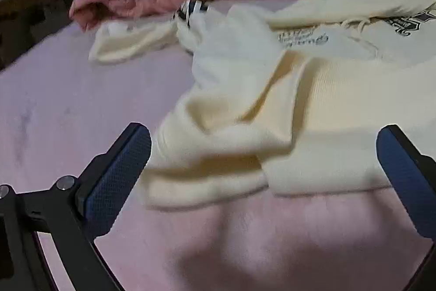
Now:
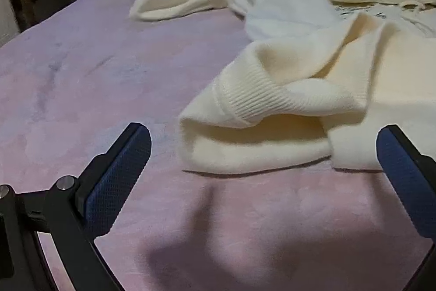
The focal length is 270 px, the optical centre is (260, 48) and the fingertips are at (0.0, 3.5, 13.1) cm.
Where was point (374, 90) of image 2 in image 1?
[305, 122]
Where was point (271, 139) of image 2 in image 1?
[215, 175]
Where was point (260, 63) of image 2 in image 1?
[190, 115]
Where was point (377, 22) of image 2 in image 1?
[305, 56]
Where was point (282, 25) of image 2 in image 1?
[225, 62]
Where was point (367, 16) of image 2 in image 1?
[297, 51]
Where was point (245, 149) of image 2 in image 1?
[195, 185]
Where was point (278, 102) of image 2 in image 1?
[207, 148]
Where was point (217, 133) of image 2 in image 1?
[168, 173]
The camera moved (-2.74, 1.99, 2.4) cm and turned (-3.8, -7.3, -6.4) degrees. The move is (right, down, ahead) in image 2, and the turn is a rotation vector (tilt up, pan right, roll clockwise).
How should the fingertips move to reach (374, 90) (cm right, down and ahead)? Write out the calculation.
Same point in image 1: (305, 122)
Lens distortion: too large to triangulate
Depth ~ 19.3 cm
Right of the camera ~ 8.7 cm
Down from the camera ~ 3.3 cm
Offset = (right, down, depth) - fingertips = (8.7, 3.3, 19.3) - (0.0, 3.5, 13.1) = (8.7, -0.2, 6.2) cm
Would closing now pinch that exact spot? no
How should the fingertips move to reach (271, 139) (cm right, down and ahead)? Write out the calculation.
Same point in image 1: (215, 175)
Lens distortion: too large to triangulate
Depth ~ 17.0 cm
Right of the camera ~ 0.7 cm
Down from the camera ~ 6.0 cm
Offset = (right, down, depth) - fingertips = (0.7, 6.0, 17.0) - (0.0, 3.5, 13.1) = (0.7, 2.5, 3.9) cm
Would closing now pinch that exact spot? no
